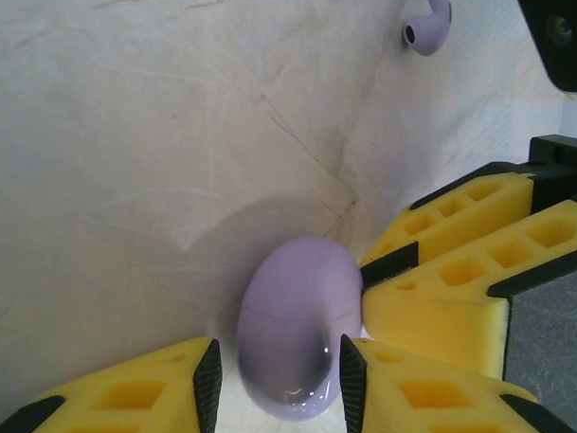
Camera distance of the bench seen at (123, 131) in millimetres? Digits only.
69
Please tell me the depth of the purple case seen at (293, 312) as seen from the camera. (in millimetres) Digits only.
90
Guess how far pixel (474, 335) is from the lens. (in millimetres) Digits only.
89
